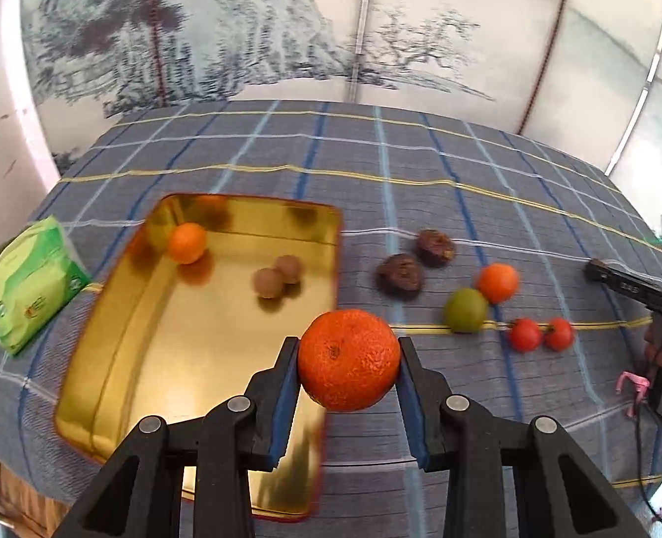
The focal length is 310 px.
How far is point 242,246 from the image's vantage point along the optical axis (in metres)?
0.289

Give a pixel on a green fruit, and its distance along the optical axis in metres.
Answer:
[466, 309], 0.225 metres

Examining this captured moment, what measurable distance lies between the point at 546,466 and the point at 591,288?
0.384 meters

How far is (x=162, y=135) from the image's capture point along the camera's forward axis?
0.456 meters

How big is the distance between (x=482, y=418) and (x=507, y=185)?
0.468 meters

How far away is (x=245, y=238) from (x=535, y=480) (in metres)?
0.295

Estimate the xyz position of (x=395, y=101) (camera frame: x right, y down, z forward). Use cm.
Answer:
(16.1, -43.1, 68.9)

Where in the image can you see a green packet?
(29, 278)

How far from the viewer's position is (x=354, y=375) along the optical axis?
0.091 metres

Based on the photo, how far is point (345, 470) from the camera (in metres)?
0.169

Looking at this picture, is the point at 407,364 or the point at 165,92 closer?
the point at 407,364

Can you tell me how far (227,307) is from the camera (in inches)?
9.68

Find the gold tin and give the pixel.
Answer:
(118,353)

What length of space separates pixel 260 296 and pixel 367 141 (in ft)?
1.102

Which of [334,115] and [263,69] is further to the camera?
[263,69]

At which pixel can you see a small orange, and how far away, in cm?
(186, 242), 24.9 cm

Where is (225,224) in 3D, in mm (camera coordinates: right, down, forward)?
(-105, -43, 289)

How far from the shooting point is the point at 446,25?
51.6 centimetres

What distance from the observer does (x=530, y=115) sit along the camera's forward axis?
2.150 ft

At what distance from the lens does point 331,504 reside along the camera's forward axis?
15.2cm

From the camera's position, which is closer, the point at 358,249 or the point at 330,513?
the point at 330,513
